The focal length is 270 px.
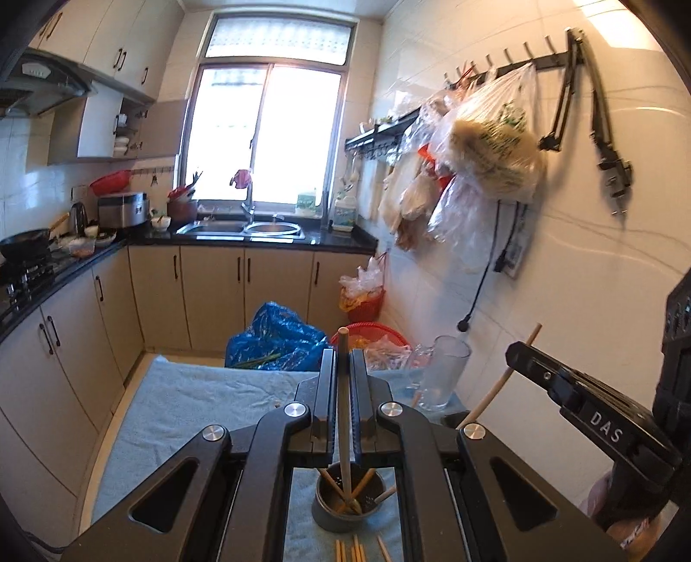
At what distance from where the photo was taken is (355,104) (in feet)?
5.175

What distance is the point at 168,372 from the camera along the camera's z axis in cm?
46.4

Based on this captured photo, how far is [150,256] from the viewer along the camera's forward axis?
1.168 m

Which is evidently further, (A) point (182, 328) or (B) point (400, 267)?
(A) point (182, 328)

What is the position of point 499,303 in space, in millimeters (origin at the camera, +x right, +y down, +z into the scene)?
(401, 39, 598)

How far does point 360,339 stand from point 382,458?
954mm

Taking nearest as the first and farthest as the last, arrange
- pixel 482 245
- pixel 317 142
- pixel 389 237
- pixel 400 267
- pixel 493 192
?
pixel 493 192 → pixel 482 245 → pixel 400 267 → pixel 389 237 → pixel 317 142

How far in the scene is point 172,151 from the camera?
139.7 cm

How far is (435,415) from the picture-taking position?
0.492 meters

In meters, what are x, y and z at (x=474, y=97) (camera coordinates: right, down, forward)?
(0.287, -0.418, 0.417)

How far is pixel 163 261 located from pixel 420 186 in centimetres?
130.9

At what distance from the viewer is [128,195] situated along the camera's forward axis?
1.019 m

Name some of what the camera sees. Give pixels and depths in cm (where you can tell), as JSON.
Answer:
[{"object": "dark round holder", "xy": [324, 519]}, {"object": "upright wooden chopstick", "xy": [343, 415]}, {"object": "blue bag", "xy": [277, 337], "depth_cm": 88.4}, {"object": "light blue cloth", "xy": [194, 398], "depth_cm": 42.6}]

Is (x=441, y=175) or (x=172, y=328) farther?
(x=172, y=328)

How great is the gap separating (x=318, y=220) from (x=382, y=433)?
1869 mm

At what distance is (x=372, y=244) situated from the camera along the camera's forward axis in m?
1.486

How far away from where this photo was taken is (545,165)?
1.383 ft

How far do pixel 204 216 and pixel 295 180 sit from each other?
2.330ft
